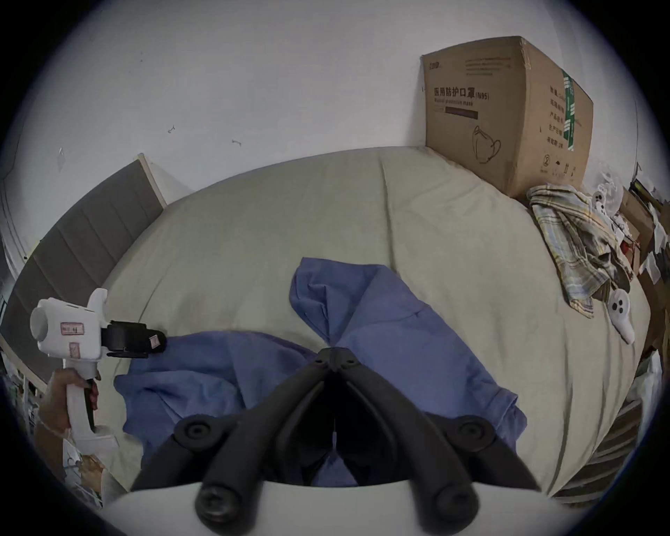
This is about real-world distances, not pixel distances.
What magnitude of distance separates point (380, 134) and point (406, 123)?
0.15m

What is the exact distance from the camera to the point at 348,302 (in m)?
0.22

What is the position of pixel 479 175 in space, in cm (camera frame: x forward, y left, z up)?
(50.4, -48.6, 31.4)

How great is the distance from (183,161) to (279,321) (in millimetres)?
1091

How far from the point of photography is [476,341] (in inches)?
6.85

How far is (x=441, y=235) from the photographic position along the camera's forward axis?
0.30 m

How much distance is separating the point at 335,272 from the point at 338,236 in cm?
9.4

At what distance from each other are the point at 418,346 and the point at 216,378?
0.682 ft

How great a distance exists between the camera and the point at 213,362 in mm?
175

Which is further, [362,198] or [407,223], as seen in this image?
[362,198]

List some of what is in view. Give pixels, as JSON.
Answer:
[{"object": "cardboard box", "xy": [507, 116]}, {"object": "plaid cloth", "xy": [576, 244]}]

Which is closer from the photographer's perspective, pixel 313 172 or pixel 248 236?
pixel 248 236

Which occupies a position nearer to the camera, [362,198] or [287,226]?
[287,226]

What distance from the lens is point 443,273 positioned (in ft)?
0.81

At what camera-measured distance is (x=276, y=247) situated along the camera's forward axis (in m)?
0.34

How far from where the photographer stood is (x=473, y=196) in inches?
15.51

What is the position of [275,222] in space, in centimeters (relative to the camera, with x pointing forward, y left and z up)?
(40.7, 12.8, 9.8)

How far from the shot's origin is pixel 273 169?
2.484ft
